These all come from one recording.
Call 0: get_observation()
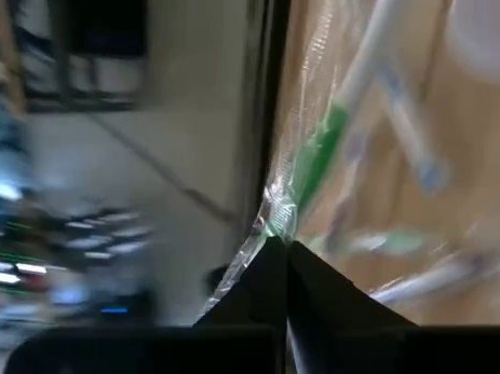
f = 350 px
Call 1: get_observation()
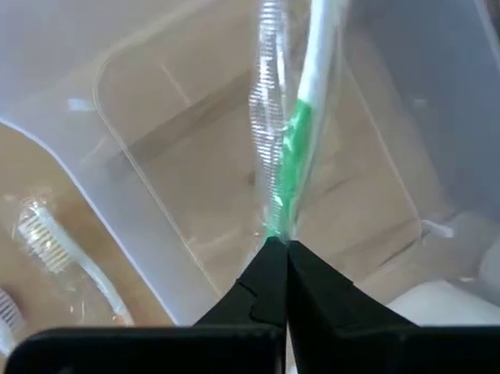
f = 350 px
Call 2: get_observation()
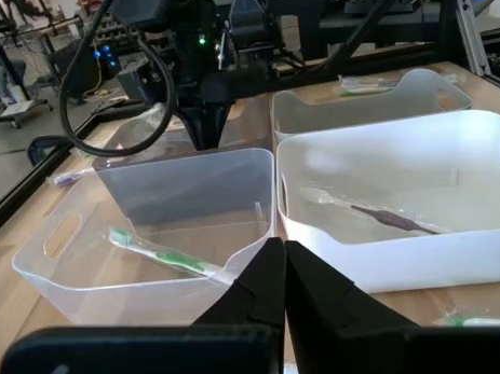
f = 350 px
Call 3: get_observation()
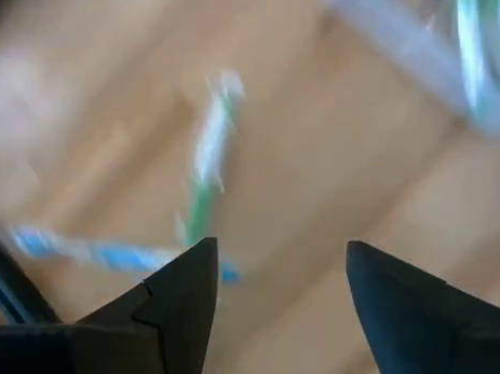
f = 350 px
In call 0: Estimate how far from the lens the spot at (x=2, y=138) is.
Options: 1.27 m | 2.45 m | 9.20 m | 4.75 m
2.45 m
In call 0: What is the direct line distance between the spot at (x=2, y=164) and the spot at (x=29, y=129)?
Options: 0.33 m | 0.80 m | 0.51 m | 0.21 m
0.33 m
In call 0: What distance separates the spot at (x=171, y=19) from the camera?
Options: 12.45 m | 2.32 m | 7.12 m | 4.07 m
2.32 m
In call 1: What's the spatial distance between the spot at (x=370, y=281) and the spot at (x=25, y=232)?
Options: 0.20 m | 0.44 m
0.20 m
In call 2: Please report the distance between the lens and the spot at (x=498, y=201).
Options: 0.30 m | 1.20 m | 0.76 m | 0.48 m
0.30 m
